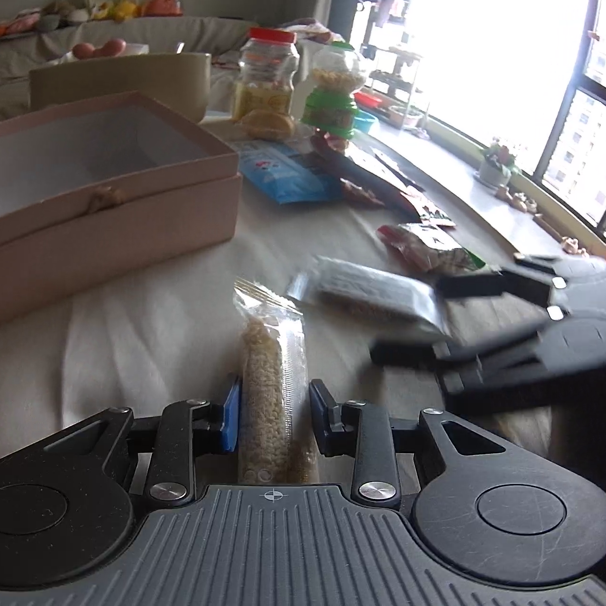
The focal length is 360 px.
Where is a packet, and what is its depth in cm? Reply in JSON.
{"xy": [277, 444], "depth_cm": 11.8}
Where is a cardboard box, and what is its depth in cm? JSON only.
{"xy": [58, 200], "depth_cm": 15.2}
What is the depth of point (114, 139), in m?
0.31
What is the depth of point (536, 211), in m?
2.01
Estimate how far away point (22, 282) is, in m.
0.16
